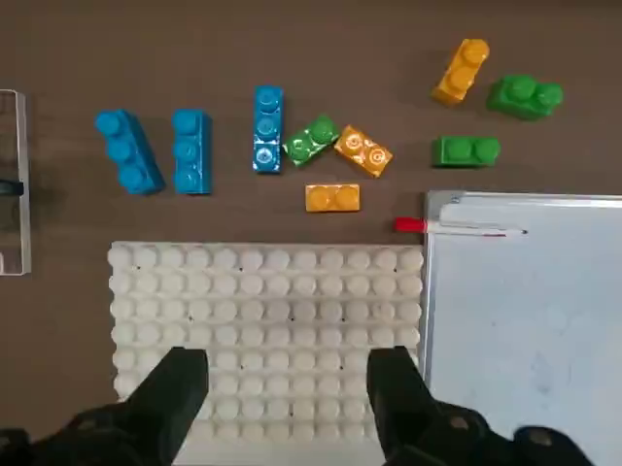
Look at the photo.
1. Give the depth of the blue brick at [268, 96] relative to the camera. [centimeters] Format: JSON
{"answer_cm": 41.0}
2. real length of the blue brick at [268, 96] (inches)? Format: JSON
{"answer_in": 3.7}
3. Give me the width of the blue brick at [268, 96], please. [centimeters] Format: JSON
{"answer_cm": 3.0}
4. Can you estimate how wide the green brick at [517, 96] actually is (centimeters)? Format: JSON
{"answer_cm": 7.5}
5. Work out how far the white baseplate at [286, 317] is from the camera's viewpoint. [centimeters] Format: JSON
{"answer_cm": 45.1}
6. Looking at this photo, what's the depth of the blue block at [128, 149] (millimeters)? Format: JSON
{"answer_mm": 416}
